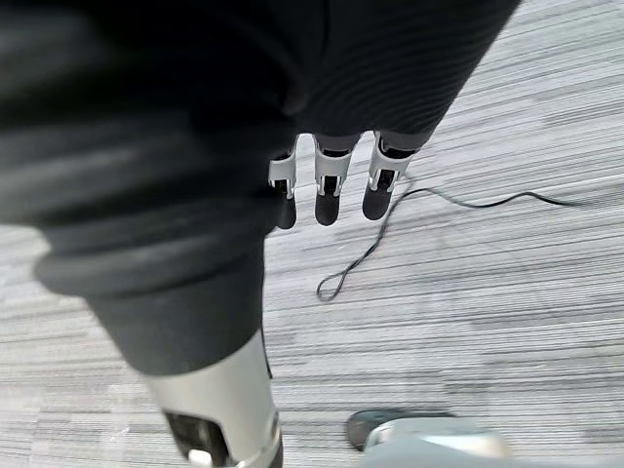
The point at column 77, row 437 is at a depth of 643 mm.
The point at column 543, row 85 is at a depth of 606 mm.
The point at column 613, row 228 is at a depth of 488 mm.
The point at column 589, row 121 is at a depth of 554 mm.
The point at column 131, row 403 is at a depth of 631 mm.
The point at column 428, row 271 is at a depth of 554 mm.
